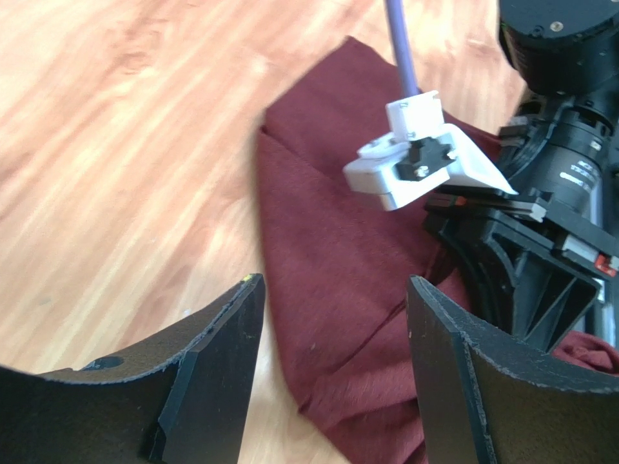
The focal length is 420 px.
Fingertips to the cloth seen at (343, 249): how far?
approx. 12.7 cm
